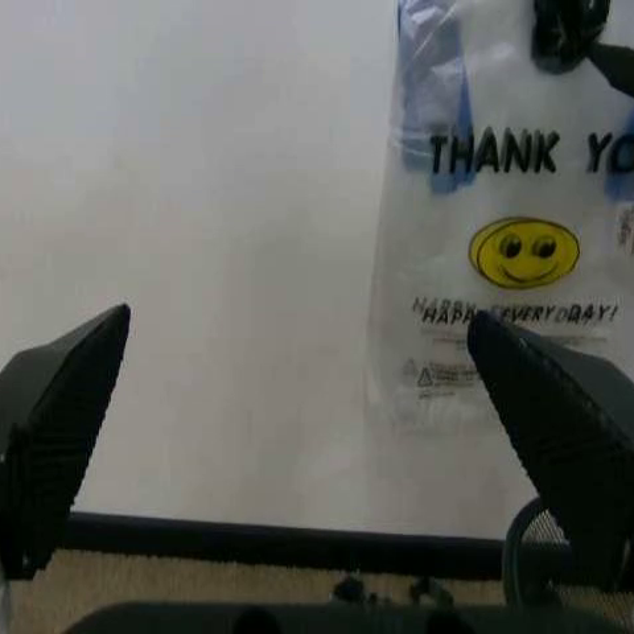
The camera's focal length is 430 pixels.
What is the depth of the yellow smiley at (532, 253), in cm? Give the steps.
Actual span ≈ 11.8 cm
Edge pixels: (469, 253), (579, 253)
Span in the image = 579 − 469 = 110 px
Distance from the camera = focal length × actual span ÷ span in the image = 430 × 11.8 ÷ 110 = 46.1 cm
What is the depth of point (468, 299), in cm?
49.1
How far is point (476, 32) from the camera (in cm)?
41.6
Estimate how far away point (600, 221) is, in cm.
45.6
